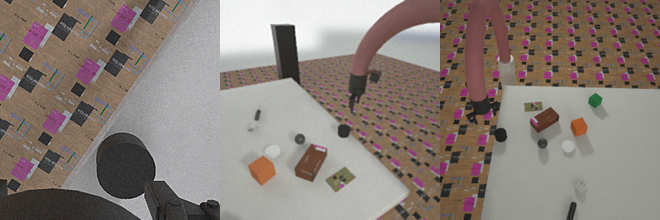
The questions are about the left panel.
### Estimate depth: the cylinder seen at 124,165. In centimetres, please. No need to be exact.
The cylinder seen at 124,165 sits about 23 cm away.

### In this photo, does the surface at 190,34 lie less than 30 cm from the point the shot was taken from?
yes

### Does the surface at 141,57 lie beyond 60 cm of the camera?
yes

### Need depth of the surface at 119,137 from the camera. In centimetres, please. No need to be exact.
I'd say 24 cm.

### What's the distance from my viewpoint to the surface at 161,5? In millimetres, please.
1158 mm, roughly.

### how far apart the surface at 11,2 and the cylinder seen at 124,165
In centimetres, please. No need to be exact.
Roughly 111 cm in a straight line.

